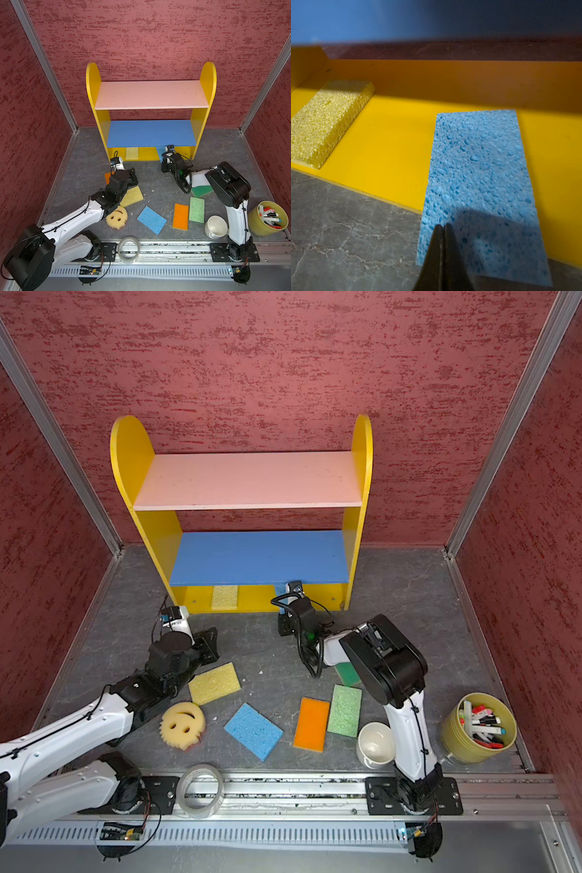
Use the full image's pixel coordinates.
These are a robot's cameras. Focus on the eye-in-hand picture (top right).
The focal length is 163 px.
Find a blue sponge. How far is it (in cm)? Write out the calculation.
Pixel: (480, 176)
Edges: (483, 275), (507, 110)
Size in the image = sqrt((507 - 483)**2 + (275 - 110)**2) = 167 px
Actual size ~ 11.9 cm
Distance = focal length * actual size / size in the image = 163 * 11.9 / 167 = 11.6 cm
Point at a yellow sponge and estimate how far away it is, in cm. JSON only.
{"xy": [319, 123], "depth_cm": 18.8}
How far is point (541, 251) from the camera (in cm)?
9.1
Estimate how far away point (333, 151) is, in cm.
18.1
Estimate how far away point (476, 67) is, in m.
0.218
